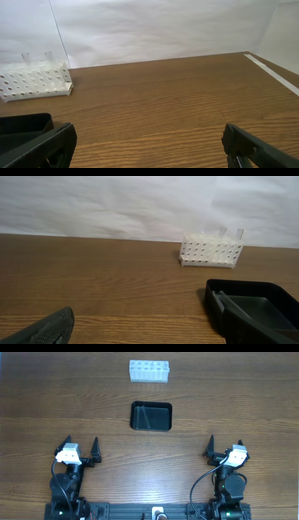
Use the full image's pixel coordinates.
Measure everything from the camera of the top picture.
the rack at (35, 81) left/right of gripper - left
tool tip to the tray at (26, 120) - 33.6cm
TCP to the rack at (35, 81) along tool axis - 29.3cm
